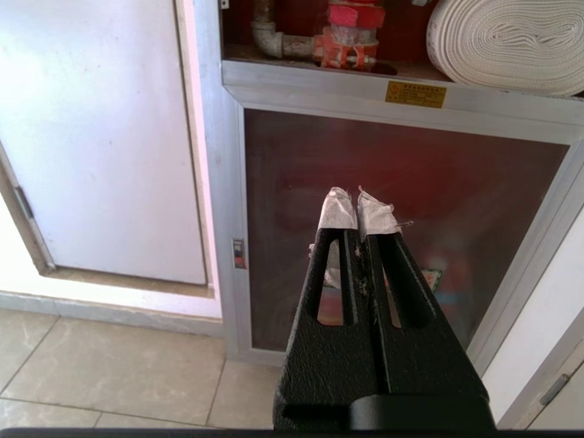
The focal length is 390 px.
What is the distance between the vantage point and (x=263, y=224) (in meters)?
0.789

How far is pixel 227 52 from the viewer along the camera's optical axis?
0.634 m

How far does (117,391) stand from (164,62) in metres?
0.936

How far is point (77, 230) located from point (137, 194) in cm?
27.2

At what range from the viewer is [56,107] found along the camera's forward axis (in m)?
0.955

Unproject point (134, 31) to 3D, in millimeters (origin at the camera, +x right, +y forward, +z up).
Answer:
(-316, 819, 377)

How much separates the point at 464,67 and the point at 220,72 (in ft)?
1.226

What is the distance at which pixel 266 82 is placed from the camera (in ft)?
2.023

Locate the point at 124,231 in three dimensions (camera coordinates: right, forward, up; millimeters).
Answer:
(-478, 1170, -36)

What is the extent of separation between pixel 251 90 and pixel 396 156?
0.259 metres

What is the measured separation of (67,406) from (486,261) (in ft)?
3.906

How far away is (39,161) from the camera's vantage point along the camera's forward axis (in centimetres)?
106.5

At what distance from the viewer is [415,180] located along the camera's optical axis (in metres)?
0.680

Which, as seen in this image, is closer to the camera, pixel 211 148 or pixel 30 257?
pixel 211 148

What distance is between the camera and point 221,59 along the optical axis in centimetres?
61.2

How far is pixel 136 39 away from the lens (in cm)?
82.8

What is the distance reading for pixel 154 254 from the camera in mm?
1210

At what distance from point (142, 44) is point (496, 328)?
99.3 centimetres

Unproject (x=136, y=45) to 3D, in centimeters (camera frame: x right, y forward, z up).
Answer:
(-31.7, 83.5, 35.5)

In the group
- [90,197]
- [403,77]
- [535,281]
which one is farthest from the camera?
[90,197]

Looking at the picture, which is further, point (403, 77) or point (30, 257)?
point (30, 257)

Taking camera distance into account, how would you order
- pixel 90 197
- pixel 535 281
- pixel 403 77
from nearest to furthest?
pixel 403 77 → pixel 535 281 → pixel 90 197
